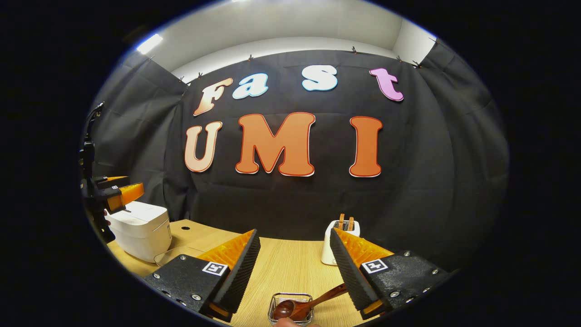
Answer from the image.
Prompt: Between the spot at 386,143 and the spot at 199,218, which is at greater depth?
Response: The spot at 199,218

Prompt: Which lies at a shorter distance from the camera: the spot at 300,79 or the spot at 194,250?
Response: The spot at 194,250

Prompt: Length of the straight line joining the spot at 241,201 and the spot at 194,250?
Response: 375 millimeters

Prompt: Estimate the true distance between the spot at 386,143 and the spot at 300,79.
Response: 586 millimeters

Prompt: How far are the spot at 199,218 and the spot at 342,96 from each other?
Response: 1153 millimeters

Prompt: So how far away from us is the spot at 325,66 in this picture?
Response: 643 millimeters

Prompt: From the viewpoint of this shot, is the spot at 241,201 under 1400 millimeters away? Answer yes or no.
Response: Yes

